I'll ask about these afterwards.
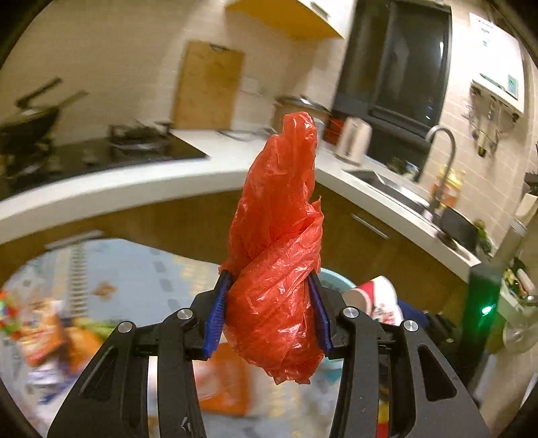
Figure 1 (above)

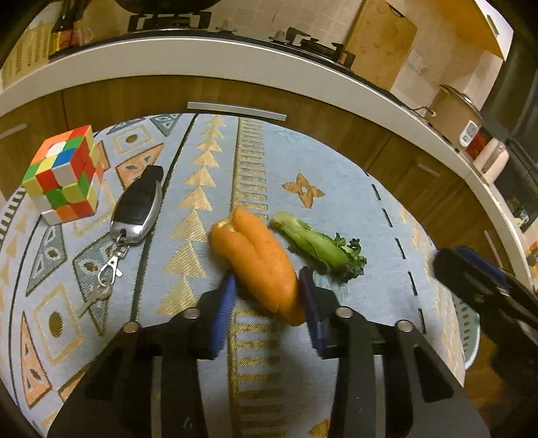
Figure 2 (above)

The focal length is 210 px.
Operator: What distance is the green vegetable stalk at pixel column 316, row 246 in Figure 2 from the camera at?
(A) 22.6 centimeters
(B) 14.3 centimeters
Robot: (B)
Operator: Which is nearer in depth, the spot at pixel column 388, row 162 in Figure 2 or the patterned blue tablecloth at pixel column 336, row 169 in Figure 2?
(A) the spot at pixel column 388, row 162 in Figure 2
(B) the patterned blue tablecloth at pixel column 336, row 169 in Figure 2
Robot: (B)
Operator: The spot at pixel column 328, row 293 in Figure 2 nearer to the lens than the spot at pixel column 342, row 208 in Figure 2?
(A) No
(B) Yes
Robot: (B)
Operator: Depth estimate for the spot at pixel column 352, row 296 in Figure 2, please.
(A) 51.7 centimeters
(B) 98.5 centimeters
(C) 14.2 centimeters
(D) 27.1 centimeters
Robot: (C)
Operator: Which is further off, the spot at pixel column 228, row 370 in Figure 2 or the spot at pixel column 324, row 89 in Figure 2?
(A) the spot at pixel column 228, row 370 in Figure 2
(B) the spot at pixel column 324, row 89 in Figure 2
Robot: (B)
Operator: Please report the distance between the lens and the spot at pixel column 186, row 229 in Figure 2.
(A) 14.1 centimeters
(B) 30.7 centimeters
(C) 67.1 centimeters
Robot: (A)
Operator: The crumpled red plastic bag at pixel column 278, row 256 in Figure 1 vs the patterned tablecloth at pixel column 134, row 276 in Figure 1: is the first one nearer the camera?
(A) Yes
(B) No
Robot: (A)
